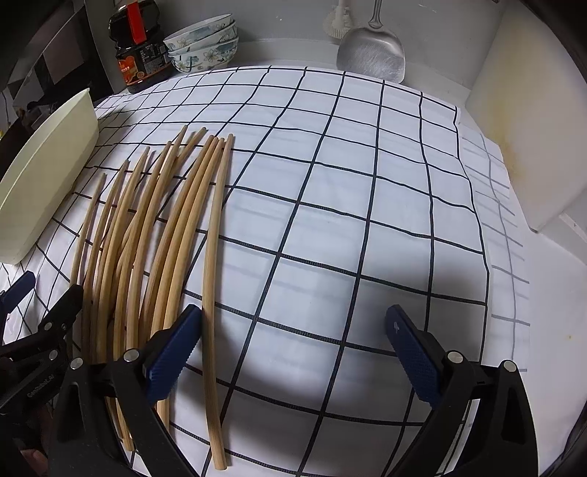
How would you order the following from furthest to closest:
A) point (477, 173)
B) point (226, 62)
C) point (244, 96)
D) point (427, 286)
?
point (226, 62) → point (244, 96) → point (477, 173) → point (427, 286)

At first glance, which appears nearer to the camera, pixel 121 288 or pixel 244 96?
pixel 121 288

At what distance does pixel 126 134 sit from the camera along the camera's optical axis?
0.636ft

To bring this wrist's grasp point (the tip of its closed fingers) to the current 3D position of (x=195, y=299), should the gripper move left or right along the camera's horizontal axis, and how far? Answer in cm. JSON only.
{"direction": "left", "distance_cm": 5.6}

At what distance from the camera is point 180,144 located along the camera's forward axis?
0.546 ft

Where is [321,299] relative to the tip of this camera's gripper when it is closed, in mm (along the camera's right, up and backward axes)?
(13, 11, 12)

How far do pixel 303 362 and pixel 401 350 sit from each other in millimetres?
48

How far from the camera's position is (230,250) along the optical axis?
0.13 meters

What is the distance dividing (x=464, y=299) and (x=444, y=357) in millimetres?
73

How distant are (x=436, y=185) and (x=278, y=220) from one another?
12.9 centimetres

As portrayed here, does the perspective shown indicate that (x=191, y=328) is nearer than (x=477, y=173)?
Yes

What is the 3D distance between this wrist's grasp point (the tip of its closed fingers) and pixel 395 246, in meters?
0.07

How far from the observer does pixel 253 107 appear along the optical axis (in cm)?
19.7

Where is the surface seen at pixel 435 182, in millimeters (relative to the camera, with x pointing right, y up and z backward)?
(115, 56, -153)

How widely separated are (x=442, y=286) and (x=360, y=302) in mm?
56

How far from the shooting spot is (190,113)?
0.20 meters

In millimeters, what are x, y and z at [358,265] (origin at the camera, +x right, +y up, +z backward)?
(37, -8, -125)

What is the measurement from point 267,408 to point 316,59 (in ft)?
1.45

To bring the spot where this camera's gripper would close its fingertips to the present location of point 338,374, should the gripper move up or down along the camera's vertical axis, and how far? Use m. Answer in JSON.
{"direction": "down", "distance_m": 0.025}

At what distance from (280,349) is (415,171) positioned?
0.535 feet

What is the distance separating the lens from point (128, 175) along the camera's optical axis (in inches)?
6.34

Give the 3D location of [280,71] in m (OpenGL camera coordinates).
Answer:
(-0.018, 0.218, -0.211)

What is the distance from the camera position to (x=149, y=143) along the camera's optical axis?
18.0cm

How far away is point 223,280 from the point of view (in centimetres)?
12.1

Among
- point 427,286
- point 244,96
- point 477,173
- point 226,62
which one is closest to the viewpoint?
point 427,286

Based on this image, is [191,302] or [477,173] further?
[477,173]

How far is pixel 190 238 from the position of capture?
12.8 centimetres
